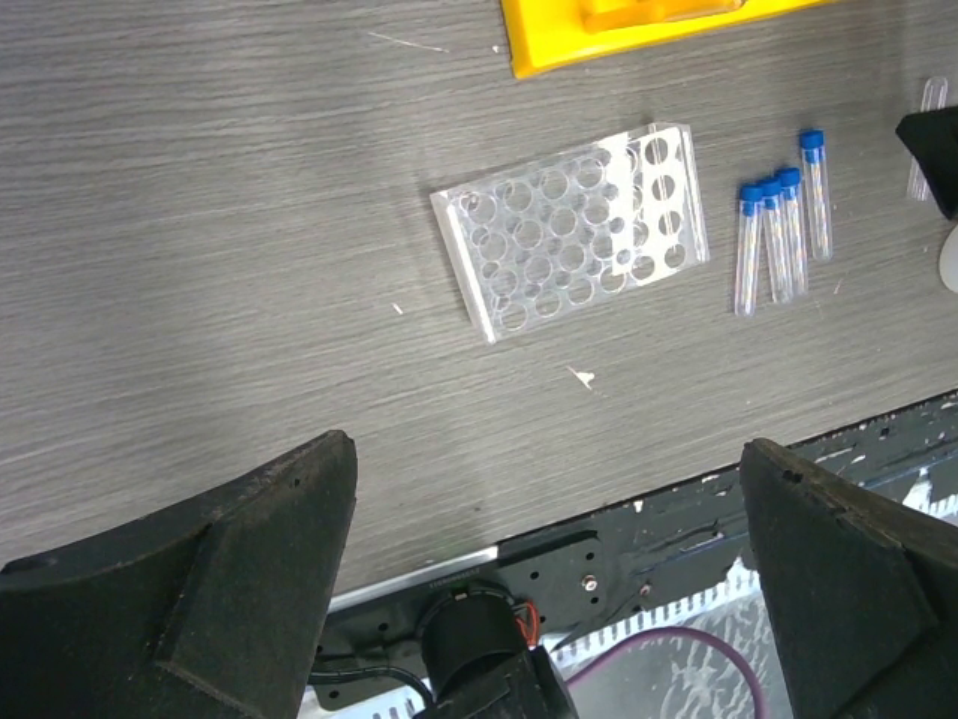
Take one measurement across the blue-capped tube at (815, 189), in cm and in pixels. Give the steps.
Real span ≈ 8.6 cm
Opposite edges: (811, 130), (822, 262)
Apparent span = sqrt((822 - 811)^2 + (262 - 130)^2) = 132 px
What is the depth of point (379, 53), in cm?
29.6
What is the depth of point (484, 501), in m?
0.406
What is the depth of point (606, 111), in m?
0.344
